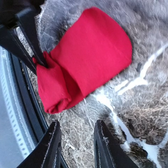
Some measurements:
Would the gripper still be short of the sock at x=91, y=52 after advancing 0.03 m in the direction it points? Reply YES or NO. YES.
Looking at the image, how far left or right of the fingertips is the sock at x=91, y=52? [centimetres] 1.2 cm to the right to line up with the sock at x=91, y=52.
